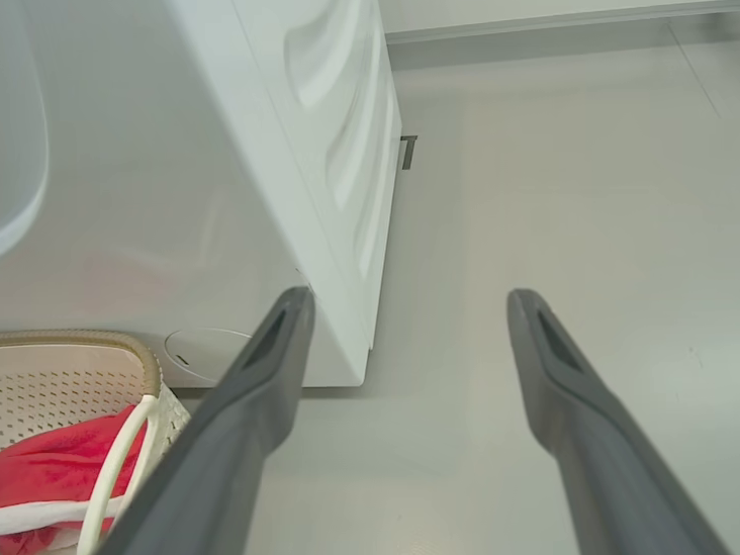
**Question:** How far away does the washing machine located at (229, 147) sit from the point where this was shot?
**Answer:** roughly 24.1 cm

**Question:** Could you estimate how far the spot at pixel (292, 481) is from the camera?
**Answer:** roughly 42.3 cm

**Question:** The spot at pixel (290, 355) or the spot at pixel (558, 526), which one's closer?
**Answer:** the spot at pixel (290, 355)

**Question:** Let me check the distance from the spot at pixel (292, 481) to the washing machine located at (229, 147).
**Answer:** roughly 29.6 cm

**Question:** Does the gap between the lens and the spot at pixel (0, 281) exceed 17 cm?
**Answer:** yes

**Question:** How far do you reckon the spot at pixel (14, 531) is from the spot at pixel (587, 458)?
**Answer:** roughly 43.3 cm

